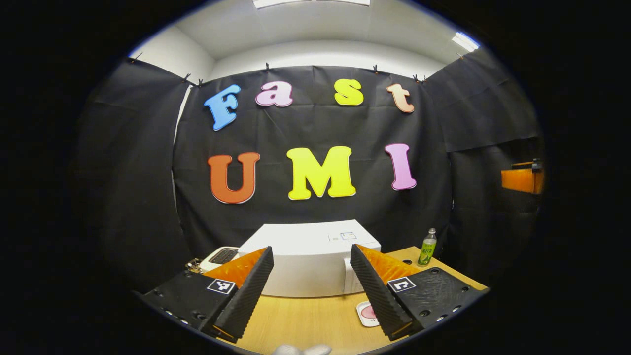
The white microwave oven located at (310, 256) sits 34.9cm from the camera.
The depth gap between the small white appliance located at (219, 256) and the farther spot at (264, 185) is 33.0cm.
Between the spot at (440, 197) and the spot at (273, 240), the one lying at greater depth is the spot at (440, 197).
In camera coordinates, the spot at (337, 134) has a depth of 79.2cm.
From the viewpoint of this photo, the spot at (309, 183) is 76.7cm away.
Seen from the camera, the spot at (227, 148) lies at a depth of 73.3cm.
